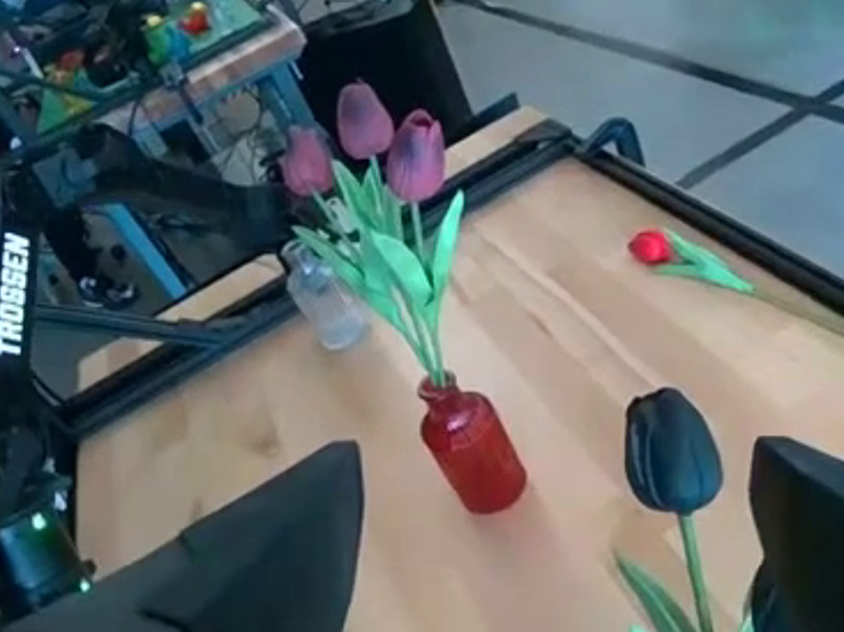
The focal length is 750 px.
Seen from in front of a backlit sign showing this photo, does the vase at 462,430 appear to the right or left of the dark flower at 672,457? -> left
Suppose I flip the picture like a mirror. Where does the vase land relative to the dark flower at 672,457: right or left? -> right
